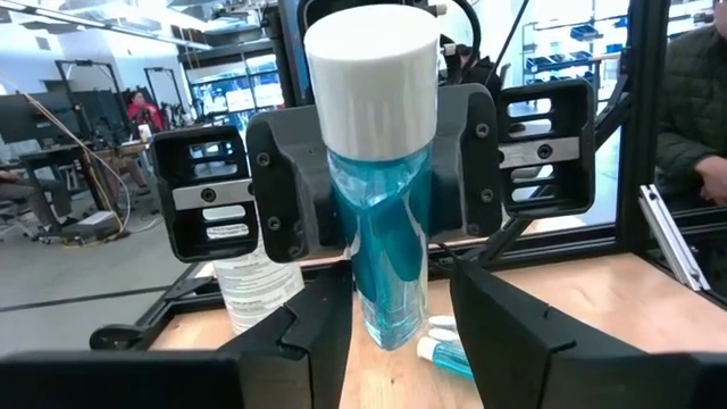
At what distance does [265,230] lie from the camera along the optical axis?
0.477 feet

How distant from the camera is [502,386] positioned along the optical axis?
74mm

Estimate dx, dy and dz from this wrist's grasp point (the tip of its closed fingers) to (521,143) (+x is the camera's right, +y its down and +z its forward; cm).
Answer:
(5.5, -4.6, 4.3)

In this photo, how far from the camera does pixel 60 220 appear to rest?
3.644 meters

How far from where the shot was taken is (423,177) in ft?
0.246

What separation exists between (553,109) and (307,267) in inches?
19.88

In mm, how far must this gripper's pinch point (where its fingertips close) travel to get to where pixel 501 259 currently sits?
490

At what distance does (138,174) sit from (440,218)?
14.876 feet

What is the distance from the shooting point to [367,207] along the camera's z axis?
2.88 inches

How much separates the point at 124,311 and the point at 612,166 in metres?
2.682

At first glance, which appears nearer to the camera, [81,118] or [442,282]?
[442,282]

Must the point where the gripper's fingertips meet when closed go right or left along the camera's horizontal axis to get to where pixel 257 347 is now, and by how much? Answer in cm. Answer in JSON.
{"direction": "left", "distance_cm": 2.8}

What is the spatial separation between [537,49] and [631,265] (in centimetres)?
383.0

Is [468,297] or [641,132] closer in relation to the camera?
[468,297]

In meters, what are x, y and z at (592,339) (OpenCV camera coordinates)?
(0.037, 0.022, 0.060)

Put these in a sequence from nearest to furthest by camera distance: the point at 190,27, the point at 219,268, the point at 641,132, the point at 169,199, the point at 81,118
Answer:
the point at 169,199, the point at 219,268, the point at 641,132, the point at 81,118, the point at 190,27

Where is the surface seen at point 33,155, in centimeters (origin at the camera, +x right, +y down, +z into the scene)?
(-317.5, -50.6, 346.9)

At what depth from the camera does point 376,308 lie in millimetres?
93

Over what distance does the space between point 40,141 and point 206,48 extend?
6.628 feet

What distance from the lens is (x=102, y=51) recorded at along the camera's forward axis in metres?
4.260

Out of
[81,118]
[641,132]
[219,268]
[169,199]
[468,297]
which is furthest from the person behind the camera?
[81,118]

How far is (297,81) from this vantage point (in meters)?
0.989

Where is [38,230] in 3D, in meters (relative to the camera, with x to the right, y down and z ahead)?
(-3.293, 0.220, 3.646)

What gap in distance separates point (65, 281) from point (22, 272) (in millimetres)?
694

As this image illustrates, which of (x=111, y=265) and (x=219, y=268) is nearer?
(x=219, y=268)

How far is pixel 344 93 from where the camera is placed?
0.061 metres

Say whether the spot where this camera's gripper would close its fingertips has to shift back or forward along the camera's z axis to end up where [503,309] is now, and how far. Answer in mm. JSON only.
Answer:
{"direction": "back", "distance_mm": 37}
